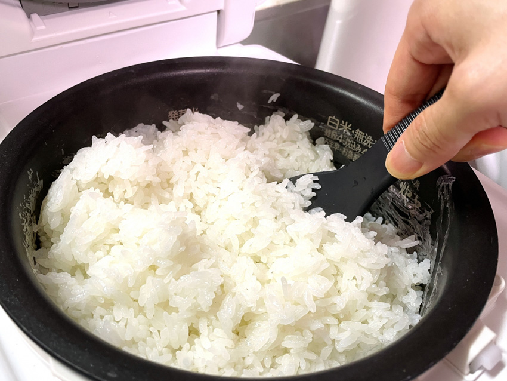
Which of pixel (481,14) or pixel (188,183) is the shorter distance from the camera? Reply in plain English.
Of pixel (481,14) and pixel (188,183), the shallower in depth is pixel (481,14).
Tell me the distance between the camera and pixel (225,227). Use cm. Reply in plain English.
The camera's distance to pixel (225,227) comes out to 38.1cm.
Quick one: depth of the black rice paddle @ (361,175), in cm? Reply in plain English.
The estimated depth of the black rice paddle @ (361,175) from the camera is 38.5cm.
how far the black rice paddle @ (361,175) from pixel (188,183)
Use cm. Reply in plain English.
The segment joining the black rice paddle @ (361,175) and pixel (188,183) has a length of 11.2cm.
